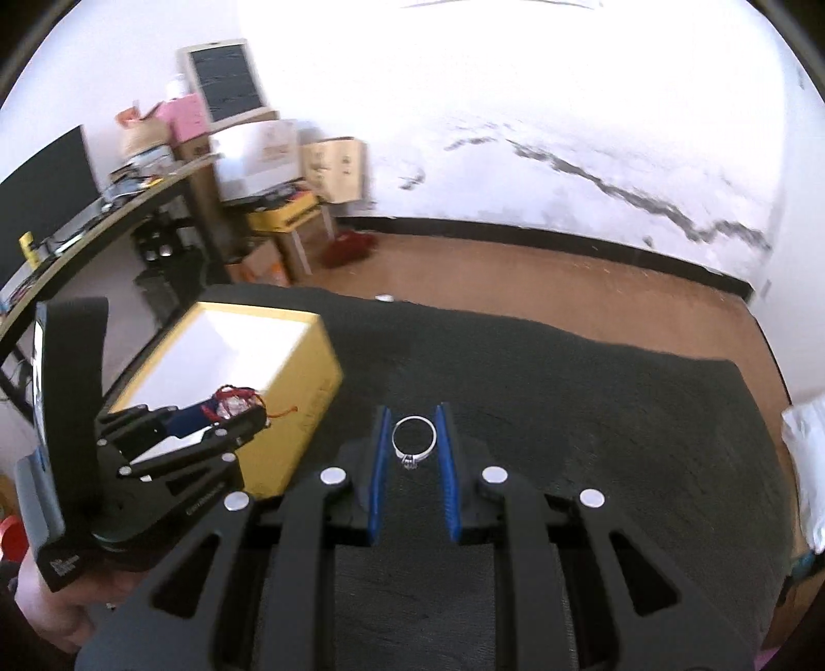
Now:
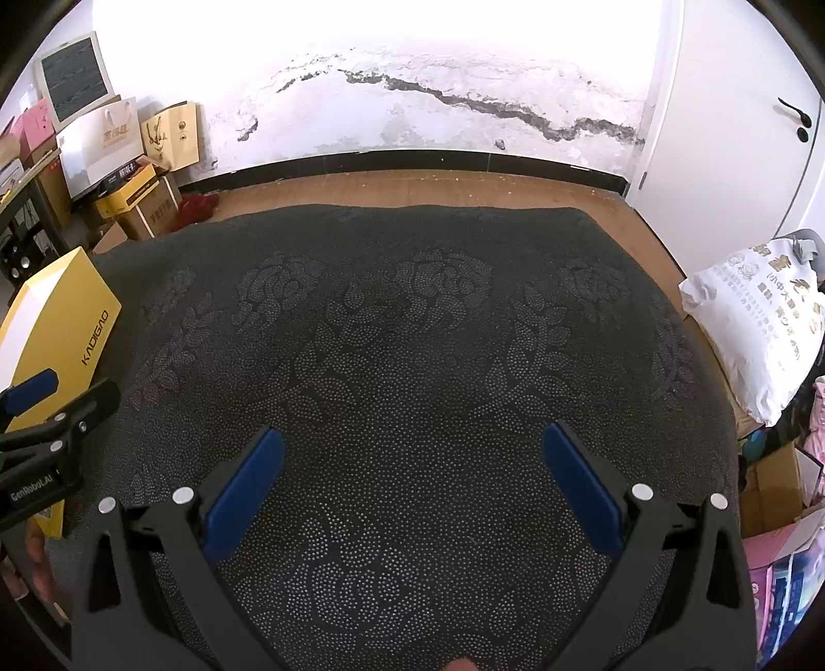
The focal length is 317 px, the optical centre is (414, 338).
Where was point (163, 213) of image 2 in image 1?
[317, 241]
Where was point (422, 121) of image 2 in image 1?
[581, 206]
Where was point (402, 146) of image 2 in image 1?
[561, 228]
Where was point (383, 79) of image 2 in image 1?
[549, 157]
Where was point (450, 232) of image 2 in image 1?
[651, 382]
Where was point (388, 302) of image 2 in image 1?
[613, 444]
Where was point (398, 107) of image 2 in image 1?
[561, 188]
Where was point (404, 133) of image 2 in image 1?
[564, 215]
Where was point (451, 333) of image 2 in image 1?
[650, 475]
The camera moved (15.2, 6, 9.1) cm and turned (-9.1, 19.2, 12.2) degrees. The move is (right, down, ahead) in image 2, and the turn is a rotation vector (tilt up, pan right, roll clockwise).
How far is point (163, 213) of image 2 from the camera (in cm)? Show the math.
Match in image 1: (317, 241)
Lens distortion: too large to triangulate
Depth: about 107.3 cm
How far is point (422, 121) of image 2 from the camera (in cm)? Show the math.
Match in image 1: (581, 206)
Lens distortion: too large to triangulate
Depth: about 119.4 cm
